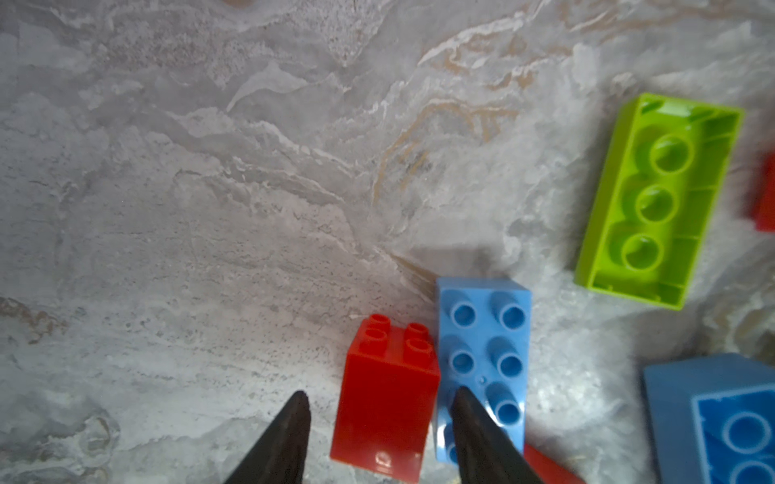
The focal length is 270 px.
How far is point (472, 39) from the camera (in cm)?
10.7
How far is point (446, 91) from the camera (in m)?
0.109
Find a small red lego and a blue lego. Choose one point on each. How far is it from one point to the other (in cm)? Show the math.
Small red lego: pixel (386, 402), depth ≈ 9.1 cm
Blue lego: pixel (482, 348), depth ≈ 9.6 cm
Difference in the image plane ≈ 3.8 cm
Depth difference = 9.6 − 9.1 = 0.5 cm
Distance = √(difference in the image plane² + depth difference²) = √(3.8² + 0.5²) = 3.8 cm
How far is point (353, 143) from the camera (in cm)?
11.5
